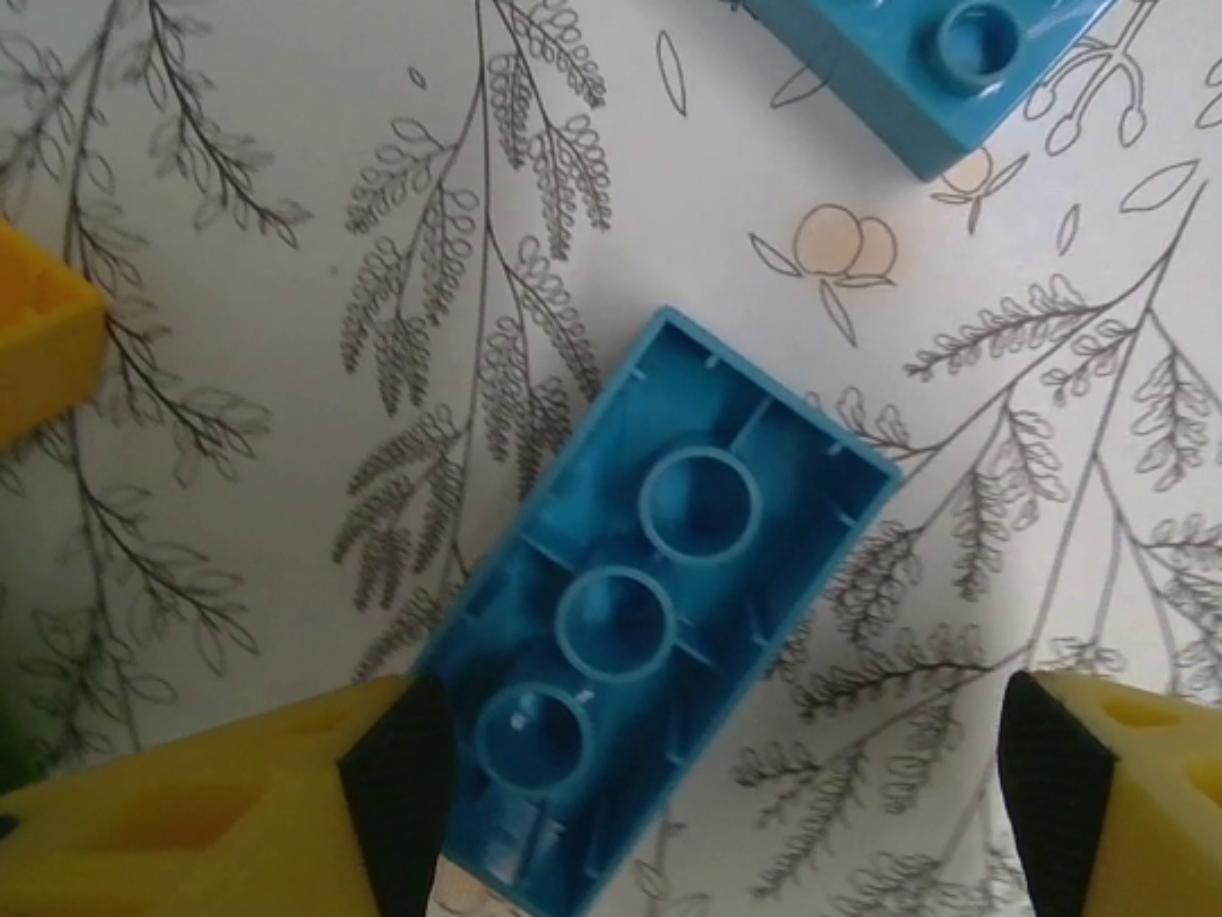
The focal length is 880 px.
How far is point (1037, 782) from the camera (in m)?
0.084
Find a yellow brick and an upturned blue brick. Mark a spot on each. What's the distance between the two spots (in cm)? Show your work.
Yellow brick: pixel (26, 336), depth ~ 9.9 cm
Upturned blue brick: pixel (657, 732), depth ~ 10.1 cm
Gap across the image ~ 8.5 cm
Depth gap = 10.1 - 9.9 = 0.2 cm
Distance = sqrt(gap across the image**2 + depth gap**2) = sqrt(8.5**2 + 0.2**2) = 8.5 cm
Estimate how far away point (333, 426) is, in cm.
11.7
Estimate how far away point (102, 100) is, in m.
0.114
